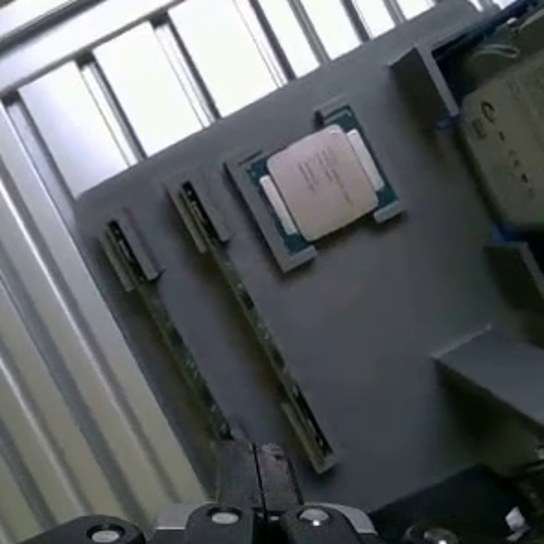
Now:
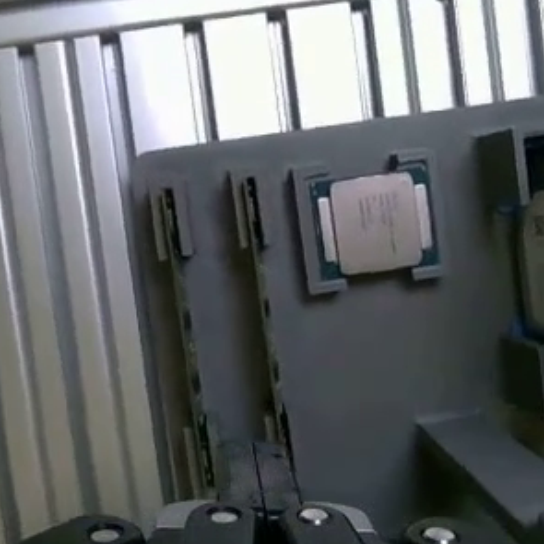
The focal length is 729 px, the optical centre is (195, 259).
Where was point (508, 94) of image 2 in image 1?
[407, 13]
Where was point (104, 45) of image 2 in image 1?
[8, 106]
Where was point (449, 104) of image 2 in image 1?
[355, 43]
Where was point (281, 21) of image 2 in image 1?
[166, 22]
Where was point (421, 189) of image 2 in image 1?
[354, 134]
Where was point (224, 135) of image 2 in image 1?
[150, 150]
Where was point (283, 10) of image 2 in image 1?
[164, 11]
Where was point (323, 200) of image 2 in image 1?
[265, 178]
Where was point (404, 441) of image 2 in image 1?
[428, 380]
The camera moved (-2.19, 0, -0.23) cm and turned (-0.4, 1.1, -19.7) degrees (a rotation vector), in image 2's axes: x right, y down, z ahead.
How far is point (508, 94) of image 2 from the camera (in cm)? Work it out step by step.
Match in image 1: (407, 13)
Lens distortion: small
Without the rotation = (407, 13) rotated by (0.4, -1.1, 19.7) degrees = (463, 92)
Shift in x = 463 - 508 = -45 px
Pixels from centre = 463 - 195 = 268 px
Depth = (focal length · move right - pixels from centre · move ahead) / shift = (729 · (-2.19) - 268 · (-0.23)) / (-45) = (-1596.51 - (-61.64)) / (-45) = -1534.87 / (-45) = 34.1 cm
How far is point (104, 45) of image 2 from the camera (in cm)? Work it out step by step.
Match in image 1: (8, 106)
Lens distortion: small
Without the rotation = (8, 106) rotated by (0.4, -1.1, 19.7) degrees = (57, 43)
Shift in x = 57 - 104 = -47 px
Pixels from centre = 57 - 195 = -138 px
Depth = (focal length · move right - pixels from centre · move ahead) / shift = (729 · (-2.19) - (-138) · (-0.23)) / (-47) = (-1596.51 - 31.74) / (-47) = -1628.25 / (-47) = 34.6 cm
